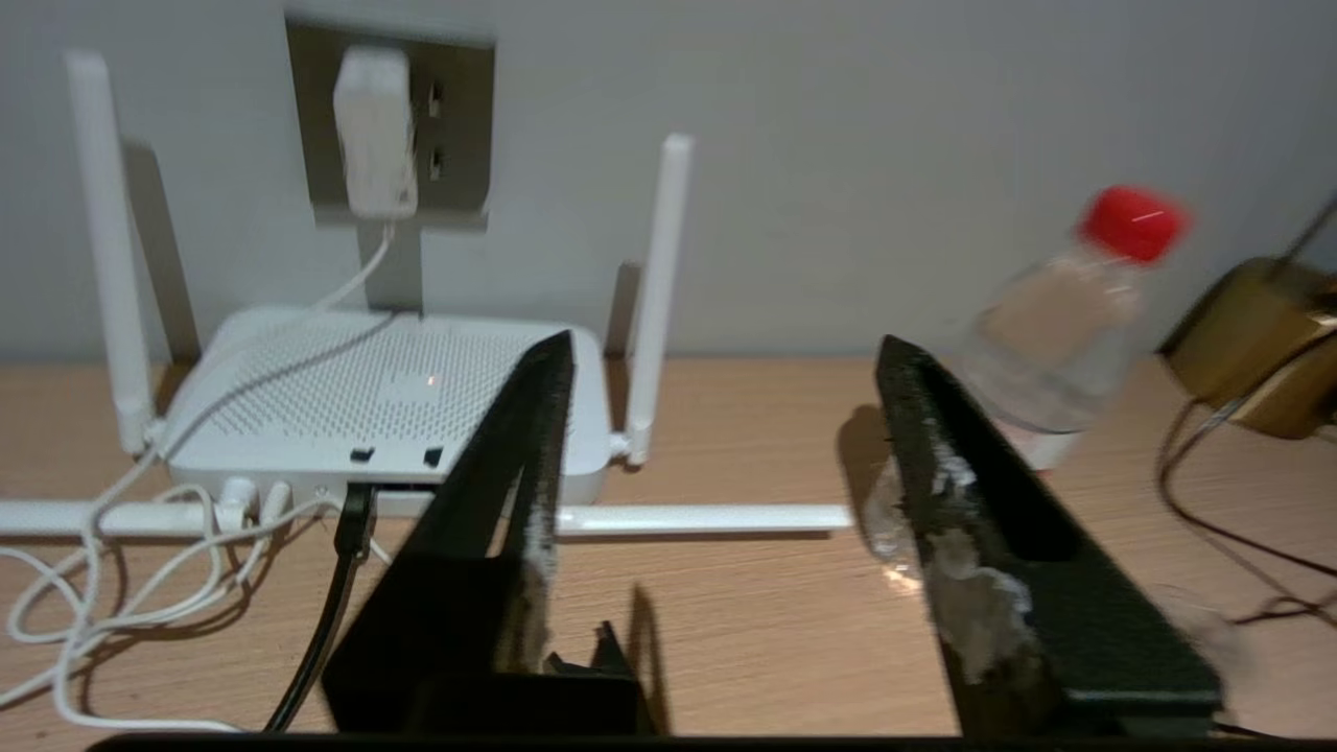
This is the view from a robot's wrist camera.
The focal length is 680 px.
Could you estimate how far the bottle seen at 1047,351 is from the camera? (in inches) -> 10.7
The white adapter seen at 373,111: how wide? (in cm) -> 2.6
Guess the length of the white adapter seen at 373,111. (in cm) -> 6.4
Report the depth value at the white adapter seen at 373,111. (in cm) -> 25.0
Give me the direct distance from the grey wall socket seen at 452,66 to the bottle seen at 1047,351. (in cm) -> 27.2
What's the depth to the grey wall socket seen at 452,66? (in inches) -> 11.2
